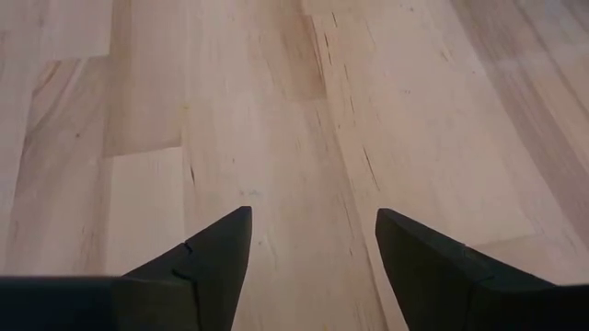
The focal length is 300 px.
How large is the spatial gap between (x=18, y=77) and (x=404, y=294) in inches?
10.05

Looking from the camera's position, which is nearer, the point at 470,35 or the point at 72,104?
the point at 72,104

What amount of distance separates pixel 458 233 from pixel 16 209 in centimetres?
23.9

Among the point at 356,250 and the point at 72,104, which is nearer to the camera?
the point at 356,250

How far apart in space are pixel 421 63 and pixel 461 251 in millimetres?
167

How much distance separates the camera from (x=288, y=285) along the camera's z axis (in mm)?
149

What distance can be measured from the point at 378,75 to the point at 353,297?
13.8 centimetres

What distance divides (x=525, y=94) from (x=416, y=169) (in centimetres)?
9.8

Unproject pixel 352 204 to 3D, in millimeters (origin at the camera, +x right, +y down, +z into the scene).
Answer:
(34, 20, 165)

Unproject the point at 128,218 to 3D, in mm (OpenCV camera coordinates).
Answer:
(-87, 27, 160)

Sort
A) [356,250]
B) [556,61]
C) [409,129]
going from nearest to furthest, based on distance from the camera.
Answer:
[356,250], [409,129], [556,61]

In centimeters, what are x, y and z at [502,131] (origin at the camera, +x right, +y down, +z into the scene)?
(13.0, -2.2, 18.4)

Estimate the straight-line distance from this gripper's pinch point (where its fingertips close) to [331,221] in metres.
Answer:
0.05

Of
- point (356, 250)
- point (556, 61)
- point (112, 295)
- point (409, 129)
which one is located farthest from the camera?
point (556, 61)

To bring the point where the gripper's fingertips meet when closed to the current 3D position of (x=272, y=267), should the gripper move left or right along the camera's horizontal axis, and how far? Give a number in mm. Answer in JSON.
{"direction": "left", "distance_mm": 20}

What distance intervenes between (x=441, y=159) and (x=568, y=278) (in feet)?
0.28

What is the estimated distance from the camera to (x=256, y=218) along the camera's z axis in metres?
0.16

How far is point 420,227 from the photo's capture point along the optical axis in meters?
0.09

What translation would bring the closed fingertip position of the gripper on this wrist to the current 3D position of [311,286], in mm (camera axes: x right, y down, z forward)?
(-1, 41, 40)

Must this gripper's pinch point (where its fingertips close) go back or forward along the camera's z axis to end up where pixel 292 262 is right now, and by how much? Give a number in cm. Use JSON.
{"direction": "forward", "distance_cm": 4.4}

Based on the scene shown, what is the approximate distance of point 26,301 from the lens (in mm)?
35

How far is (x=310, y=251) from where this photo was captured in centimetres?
15.5

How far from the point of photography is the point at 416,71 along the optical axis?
0.659 feet

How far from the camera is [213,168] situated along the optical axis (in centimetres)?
17.2

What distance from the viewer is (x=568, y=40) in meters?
0.21

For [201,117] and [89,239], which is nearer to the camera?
[89,239]

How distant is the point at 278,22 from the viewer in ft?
0.71
